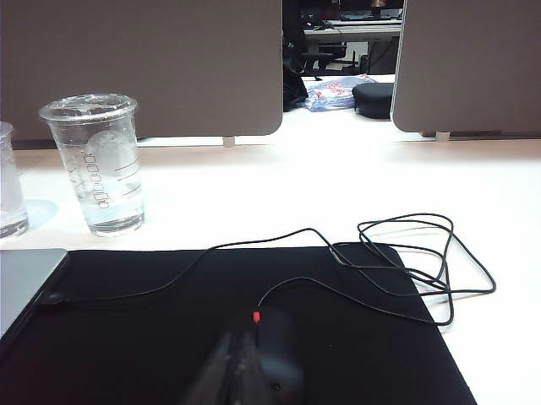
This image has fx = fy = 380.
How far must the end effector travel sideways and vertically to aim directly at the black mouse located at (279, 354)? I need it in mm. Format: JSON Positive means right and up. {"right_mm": 9, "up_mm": -157}
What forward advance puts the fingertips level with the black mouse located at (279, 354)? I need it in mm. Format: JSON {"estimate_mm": 116}
